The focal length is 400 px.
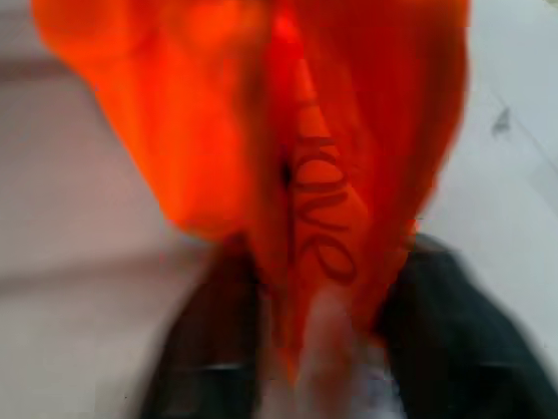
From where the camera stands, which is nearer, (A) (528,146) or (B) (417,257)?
(B) (417,257)

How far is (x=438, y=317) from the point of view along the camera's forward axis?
0.207ft

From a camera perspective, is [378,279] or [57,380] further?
[57,380]

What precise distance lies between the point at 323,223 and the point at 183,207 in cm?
4.3

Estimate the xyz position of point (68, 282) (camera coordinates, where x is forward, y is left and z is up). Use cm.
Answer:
(11.3, 6.0, -2.1)

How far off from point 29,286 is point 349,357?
0.292ft

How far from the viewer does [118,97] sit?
11.7cm

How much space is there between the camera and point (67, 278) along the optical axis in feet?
0.374

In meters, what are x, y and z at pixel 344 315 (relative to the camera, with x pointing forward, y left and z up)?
(0.086, -0.014, -0.023)

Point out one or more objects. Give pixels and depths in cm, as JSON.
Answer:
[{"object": "white tube", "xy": [327, 359], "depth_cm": 8.5}]

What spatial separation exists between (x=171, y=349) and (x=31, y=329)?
0.209 feet

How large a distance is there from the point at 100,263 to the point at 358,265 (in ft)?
0.261

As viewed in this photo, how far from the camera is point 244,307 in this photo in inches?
2.66

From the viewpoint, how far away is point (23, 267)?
11.3 cm

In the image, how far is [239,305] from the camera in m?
0.068

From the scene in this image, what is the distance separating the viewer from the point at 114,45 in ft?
0.372

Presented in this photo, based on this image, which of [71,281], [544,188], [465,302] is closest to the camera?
[465,302]

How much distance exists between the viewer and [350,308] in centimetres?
7.9
